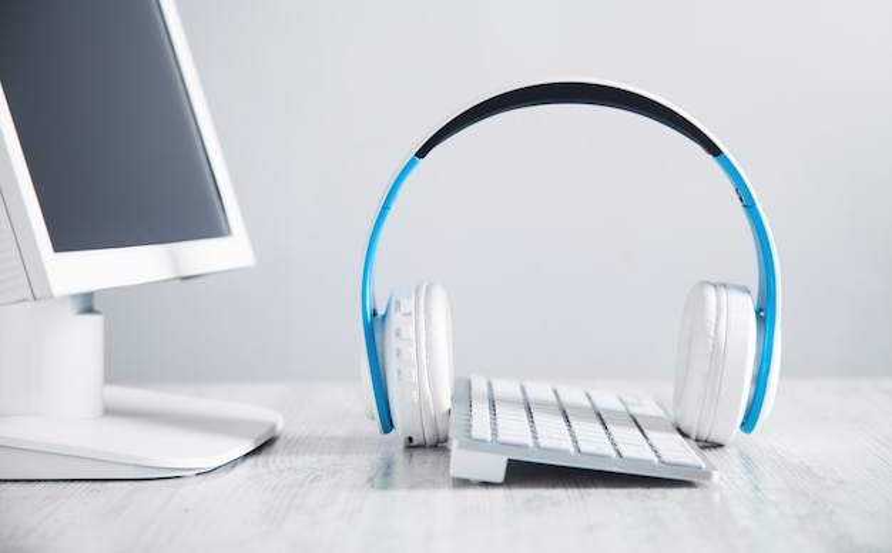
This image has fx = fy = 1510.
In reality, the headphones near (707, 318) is 18.3 cm wide.
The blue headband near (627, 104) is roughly 18.3 cm across.
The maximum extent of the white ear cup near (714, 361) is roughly 7.0 cm.
